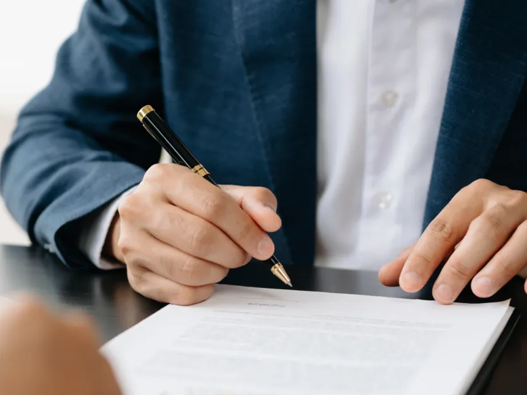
| the black pen measured width | 0.4 inches |
| further back: the white paper document at pixel <316, 361> or the black pen | the black pen |
| the black pen longest visible dimension | 6.0 inches |
